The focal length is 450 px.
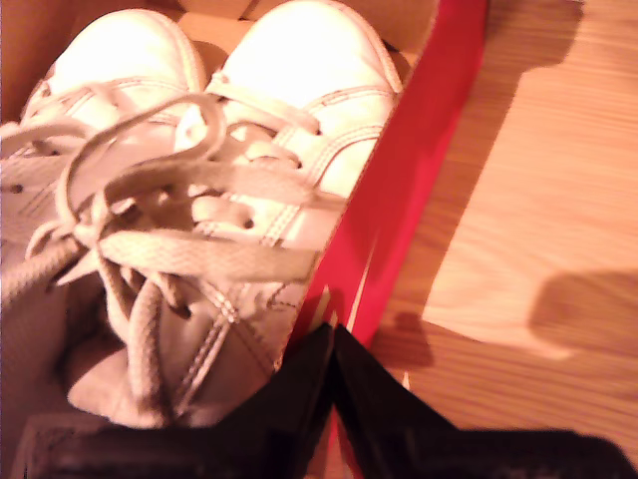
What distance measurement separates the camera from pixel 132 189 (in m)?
0.151

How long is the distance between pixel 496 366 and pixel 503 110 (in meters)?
0.117

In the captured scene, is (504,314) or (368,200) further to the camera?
(504,314)

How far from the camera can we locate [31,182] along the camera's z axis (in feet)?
0.575

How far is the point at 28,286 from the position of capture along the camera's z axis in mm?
138

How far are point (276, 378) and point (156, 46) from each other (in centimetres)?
17.8

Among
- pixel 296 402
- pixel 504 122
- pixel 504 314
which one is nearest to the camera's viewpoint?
pixel 296 402

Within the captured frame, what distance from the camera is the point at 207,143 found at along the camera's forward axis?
175mm

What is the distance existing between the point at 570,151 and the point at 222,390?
173 millimetres

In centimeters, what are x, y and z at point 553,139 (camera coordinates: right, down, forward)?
(10.1, -4.4, 20.2)

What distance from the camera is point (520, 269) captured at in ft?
0.607

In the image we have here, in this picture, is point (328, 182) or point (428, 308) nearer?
point (328, 182)

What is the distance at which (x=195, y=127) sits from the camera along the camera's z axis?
0.182 meters

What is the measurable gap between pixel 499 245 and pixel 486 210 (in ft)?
0.056

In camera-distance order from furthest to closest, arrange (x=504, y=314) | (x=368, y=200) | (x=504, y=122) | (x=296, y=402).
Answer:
(x=504, y=122)
(x=504, y=314)
(x=368, y=200)
(x=296, y=402)

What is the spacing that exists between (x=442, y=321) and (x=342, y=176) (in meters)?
0.073

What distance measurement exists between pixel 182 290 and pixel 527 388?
12.9 cm

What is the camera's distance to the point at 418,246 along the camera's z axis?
19.8 centimetres

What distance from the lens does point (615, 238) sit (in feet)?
0.595

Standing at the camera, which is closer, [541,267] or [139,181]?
[139,181]

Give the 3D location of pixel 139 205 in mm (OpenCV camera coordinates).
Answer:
(-62, -12, 152)

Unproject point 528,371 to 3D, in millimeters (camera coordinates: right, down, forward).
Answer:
(76, 50, 171)

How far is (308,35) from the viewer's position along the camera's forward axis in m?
0.188
